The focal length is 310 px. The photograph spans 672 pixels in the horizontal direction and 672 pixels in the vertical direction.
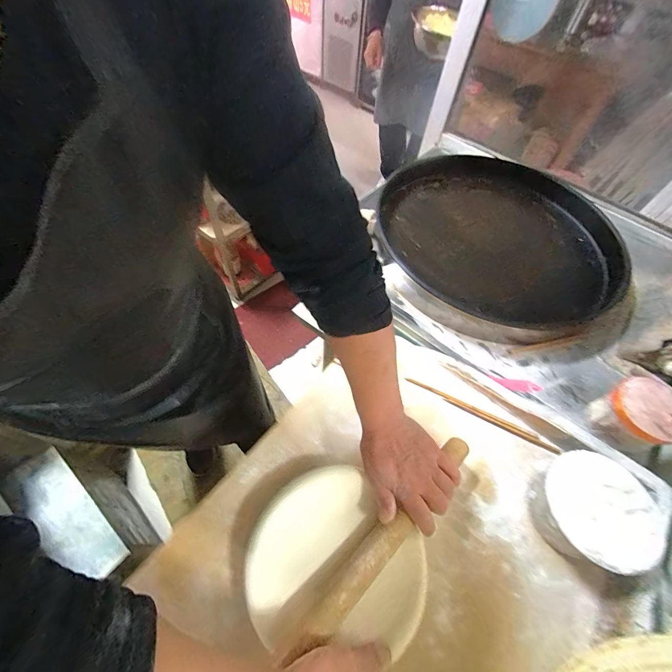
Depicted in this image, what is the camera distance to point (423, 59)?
136.2cm

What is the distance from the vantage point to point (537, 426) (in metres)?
0.514

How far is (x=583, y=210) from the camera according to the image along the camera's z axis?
800 mm

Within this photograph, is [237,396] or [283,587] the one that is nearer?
[283,587]

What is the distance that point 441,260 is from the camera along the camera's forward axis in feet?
2.347

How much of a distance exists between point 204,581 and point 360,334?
14.80 inches

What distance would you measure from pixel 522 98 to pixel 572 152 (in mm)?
470

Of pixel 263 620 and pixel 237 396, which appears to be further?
pixel 237 396

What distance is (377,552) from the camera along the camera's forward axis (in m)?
0.374

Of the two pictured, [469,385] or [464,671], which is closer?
[464,671]

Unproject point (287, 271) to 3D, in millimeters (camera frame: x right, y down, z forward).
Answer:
(-50, -66, 324)

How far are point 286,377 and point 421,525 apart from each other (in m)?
1.093

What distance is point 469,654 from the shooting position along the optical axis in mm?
373

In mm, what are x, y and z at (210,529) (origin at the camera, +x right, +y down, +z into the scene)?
(-173, 266, 432)

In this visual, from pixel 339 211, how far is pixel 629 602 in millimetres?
563

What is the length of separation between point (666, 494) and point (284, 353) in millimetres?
1258

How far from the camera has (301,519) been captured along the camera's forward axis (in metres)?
0.424

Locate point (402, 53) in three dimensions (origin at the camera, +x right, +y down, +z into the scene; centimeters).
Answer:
(29.7, -125.9, 139.8)

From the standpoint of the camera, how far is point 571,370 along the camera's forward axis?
1.954 ft

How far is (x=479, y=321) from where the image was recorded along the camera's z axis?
582 millimetres

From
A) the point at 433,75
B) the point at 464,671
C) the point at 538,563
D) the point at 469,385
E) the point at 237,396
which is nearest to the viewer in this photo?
the point at 464,671

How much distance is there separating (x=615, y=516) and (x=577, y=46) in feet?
8.806

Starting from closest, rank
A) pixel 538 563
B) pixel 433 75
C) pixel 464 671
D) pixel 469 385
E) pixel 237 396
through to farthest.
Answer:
pixel 464 671, pixel 538 563, pixel 469 385, pixel 237 396, pixel 433 75
